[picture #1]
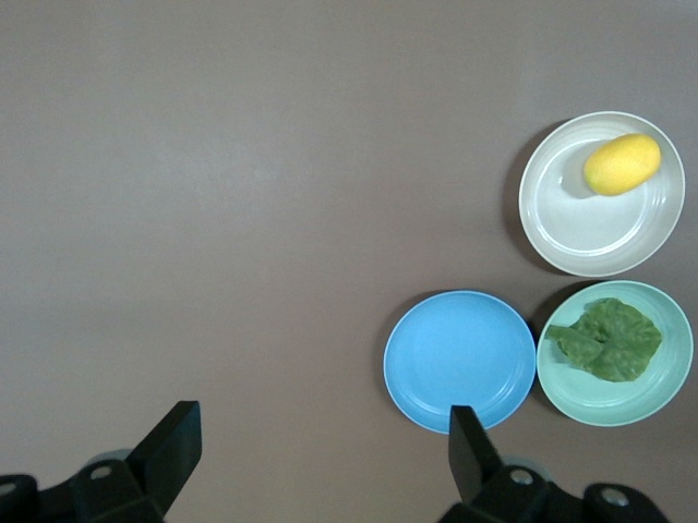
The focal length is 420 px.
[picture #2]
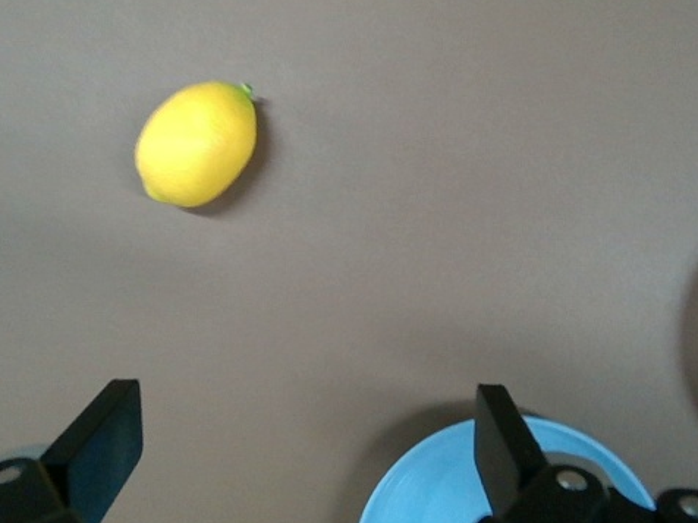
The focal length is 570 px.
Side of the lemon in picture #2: left.
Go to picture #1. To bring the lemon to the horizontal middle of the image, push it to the left.
